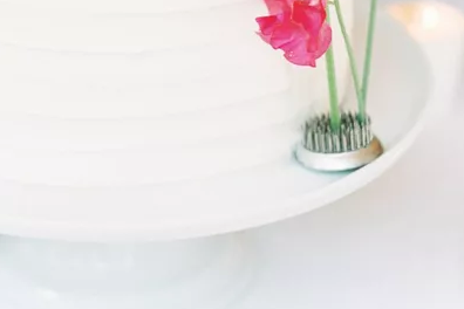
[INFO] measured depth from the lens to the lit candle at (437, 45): 1014 millimeters.
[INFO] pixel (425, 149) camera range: 1008 millimeters.
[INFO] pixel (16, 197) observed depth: 812 millimeters.
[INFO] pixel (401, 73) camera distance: 911 millimeters.
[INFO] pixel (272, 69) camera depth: 825 millimeters.
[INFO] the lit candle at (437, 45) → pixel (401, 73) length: 109 millimeters.
